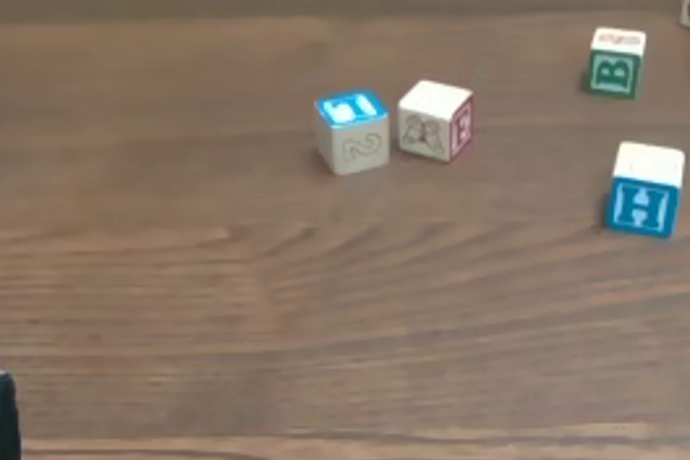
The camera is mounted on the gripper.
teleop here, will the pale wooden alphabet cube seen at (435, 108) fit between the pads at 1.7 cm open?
No.
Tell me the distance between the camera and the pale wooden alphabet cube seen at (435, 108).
44 cm.
